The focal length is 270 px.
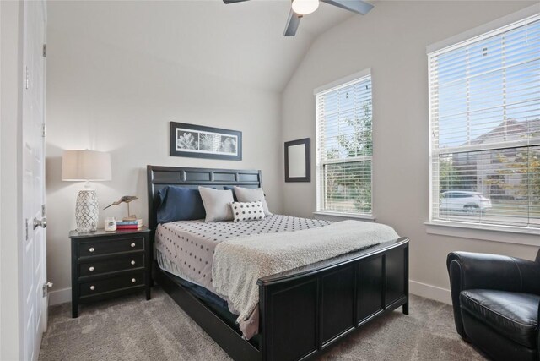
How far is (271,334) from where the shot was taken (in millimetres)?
1471

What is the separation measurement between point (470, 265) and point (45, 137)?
3.84 metres

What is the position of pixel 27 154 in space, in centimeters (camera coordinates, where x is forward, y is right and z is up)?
(138, -126, 14)

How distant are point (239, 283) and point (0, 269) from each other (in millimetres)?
1094

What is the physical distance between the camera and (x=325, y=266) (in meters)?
1.73

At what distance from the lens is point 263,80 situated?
436 cm

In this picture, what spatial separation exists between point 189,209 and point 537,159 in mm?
3407

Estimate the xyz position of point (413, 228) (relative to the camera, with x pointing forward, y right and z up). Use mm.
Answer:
(2957, 1604, -536)

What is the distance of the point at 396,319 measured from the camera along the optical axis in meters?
2.37

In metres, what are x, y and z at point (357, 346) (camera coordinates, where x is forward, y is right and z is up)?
(1.98, 0.65, -1.23)

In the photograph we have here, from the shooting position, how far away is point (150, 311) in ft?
8.40

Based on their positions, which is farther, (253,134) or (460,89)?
(253,134)

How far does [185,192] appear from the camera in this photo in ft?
10.7

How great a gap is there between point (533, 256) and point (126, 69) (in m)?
4.52

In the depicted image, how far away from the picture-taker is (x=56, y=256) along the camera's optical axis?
9.12 feet

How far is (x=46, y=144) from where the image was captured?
8.95 ft

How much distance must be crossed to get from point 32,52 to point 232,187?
8.33 feet

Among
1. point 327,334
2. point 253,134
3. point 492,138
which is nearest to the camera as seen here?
point 327,334

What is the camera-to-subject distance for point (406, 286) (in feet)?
8.13

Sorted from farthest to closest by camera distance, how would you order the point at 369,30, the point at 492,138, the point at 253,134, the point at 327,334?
the point at 253,134, the point at 369,30, the point at 492,138, the point at 327,334

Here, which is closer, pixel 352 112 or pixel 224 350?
pixel 224 350

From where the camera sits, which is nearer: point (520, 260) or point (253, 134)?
point (520, 260)

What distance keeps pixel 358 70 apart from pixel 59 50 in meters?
3.46
